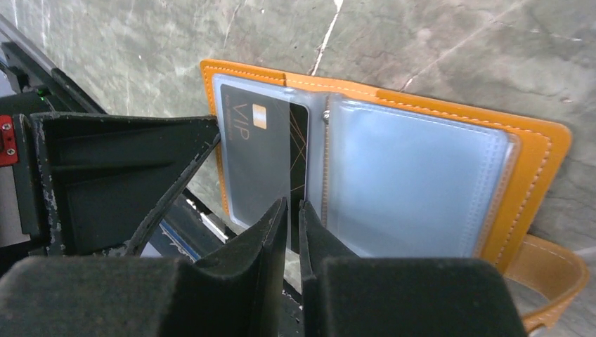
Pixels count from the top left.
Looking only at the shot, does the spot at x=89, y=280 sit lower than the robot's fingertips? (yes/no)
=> Yes.
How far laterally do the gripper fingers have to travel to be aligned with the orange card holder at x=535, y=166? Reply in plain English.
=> About 0.078 metres to the right, I think.
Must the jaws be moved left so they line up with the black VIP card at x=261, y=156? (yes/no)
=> Yes.
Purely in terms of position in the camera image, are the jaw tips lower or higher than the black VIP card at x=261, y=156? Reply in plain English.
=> The jaw tips are lower in the camera image.
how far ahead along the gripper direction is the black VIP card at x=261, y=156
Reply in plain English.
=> Around 0.023 metres forward.
